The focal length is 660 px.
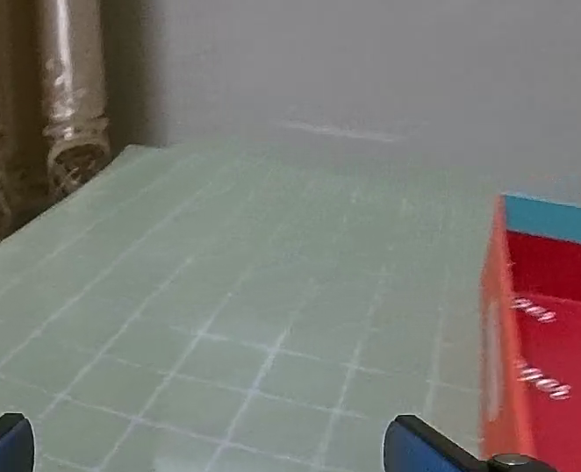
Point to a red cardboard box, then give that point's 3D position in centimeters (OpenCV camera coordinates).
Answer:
(505, 336), at (7.6, 3.4, 21.8)

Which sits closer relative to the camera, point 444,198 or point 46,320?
point 46,320

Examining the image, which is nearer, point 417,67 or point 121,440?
point 121,440

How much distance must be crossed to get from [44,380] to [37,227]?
165 millimetres

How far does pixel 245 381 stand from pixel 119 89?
42.9 cm

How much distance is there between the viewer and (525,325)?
0.323 metres

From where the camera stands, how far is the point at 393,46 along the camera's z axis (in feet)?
1.743

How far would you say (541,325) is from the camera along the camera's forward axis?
1.065 feet

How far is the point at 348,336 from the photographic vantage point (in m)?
0.308

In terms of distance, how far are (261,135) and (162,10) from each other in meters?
0.150

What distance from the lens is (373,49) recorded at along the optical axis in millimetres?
537

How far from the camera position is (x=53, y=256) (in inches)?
14.34

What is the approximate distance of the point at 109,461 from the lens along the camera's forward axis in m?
0.220

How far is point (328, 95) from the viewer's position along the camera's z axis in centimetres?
56.4

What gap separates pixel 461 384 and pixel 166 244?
0.196 meters

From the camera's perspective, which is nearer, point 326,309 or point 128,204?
point 326,309

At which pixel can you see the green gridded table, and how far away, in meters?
(211, 293), 0.337 meters

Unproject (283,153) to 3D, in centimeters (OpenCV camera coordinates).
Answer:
(-0.5, -7.5, 59.6)

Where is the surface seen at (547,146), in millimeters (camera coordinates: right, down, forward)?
(220, -77, 523)
